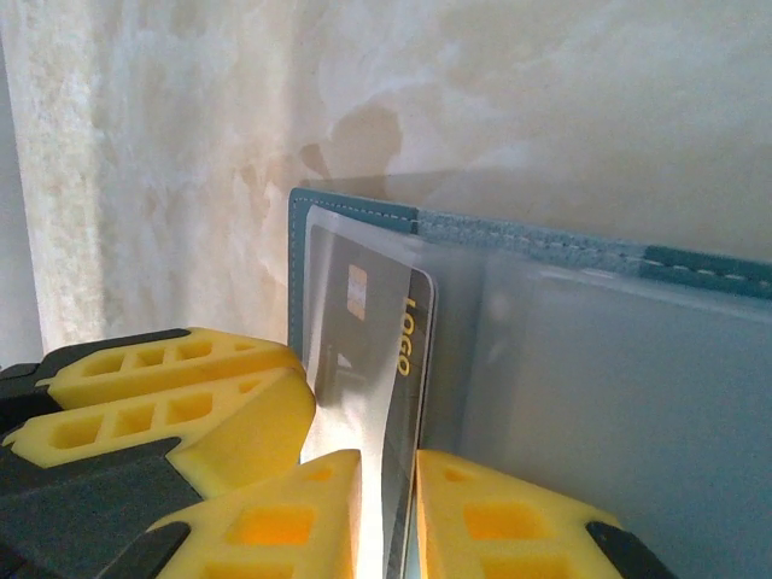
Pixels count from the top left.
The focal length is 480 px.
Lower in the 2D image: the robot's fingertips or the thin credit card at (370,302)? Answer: the robot's fingertips
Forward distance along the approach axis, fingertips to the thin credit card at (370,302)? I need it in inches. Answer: 1.3 in
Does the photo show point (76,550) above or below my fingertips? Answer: below
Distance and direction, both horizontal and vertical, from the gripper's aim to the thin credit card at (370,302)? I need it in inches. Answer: 0.2 in to the left, 0.8 in up
